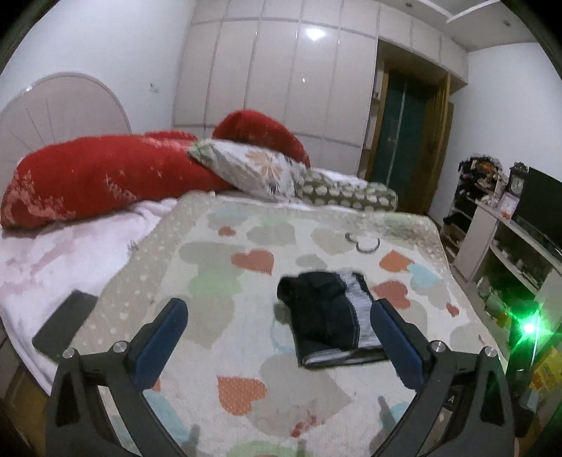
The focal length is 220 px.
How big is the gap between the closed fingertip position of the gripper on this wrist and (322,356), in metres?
0.17

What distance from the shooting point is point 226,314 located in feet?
1.02

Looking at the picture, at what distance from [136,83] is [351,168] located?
2303 millimetres

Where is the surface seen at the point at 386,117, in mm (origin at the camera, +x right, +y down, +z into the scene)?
(1534, -1700, 2477)

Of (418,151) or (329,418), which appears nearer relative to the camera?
(329,418)

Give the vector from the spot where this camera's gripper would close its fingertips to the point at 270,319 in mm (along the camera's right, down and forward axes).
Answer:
(-13, 94, 183)

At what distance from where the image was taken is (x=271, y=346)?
0.889 ft

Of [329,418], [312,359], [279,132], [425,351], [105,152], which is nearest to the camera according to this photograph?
[425,351]

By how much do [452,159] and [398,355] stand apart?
3049 mm

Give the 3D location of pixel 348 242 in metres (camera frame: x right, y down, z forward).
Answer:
(0.188, 0.018, 0.560)

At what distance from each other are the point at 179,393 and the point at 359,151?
2.36m

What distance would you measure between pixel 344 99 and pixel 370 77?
0.42 m

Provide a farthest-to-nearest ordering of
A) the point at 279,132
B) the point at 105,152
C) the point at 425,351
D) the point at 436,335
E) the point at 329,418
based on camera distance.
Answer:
the point at 279,132 > the point at 105,152 > the point at 436,335 > the point at 329,418 > the point at 425,351

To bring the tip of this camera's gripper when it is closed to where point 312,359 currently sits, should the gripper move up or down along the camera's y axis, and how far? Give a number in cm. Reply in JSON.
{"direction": "down", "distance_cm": 12.2}

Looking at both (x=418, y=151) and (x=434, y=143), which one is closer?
(x=434, y=143)

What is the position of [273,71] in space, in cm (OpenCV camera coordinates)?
(-5.4, -164.7, 170.6)

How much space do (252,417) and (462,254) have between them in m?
1.92

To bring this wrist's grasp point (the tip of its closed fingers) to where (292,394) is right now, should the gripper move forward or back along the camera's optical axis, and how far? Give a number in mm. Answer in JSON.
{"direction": "forward", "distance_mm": 78}

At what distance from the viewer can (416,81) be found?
2.04 meters

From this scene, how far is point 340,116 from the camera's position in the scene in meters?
1.89

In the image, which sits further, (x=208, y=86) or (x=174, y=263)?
(x=208, y=86)

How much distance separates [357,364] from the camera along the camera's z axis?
253 millimetres

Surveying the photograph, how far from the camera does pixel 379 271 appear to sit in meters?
0.46

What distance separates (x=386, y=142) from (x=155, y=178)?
3.11 m

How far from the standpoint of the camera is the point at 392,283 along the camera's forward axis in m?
0.42

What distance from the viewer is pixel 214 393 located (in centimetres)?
19.4

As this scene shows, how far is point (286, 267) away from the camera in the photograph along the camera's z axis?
1.444 ft
